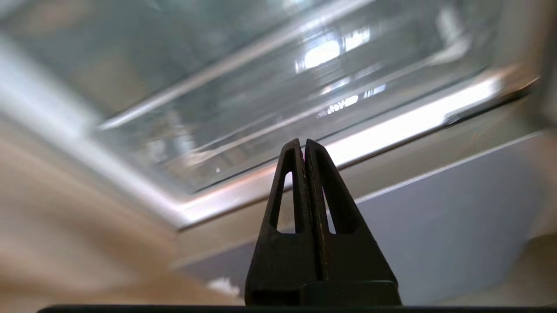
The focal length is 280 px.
- Is the surface at (266,161) or is the surface at (323,74) the farther one from the camera?
Options: the surface at (266,161) | the surface at (323,74)
- the surface at (266,161)
- How much distance lies between the surface at (323,74) and the surface at (381,130), point to point?
Options: 11.6 centimetres | 17.2 centimetres
- 11.6 centimetres
- Tell me the distance from the camera to the surface at (112,72).
Options: 17.5 centimetres | 28.8 centimetres
- 28.8 centimetres
- Between the surface at (350,137) and the surface at (523,42), what's the distance?
Options: 10.1 centimetres | 21.0 centimetres
- 21.0 centimetres
- Range to the surface at (381,130)?
Options: 138.8 centimetres | 263.8 centimetres | 73.0 centimetres | 38.4 centimetres
- 38.4 centimetres
- I need the actual distance from the surface at (112,72) to the surface at (385,171), not the on-screen one.
Options: 17.6 centimetres | 8.9 centimetres | 34.8 centimetres
- 34.8 centimetres
- What depth does the camera see the surface at (385,171) at?
Options: 38.8 centimetres | 20.5 centimetres
- 38.8 centimetres
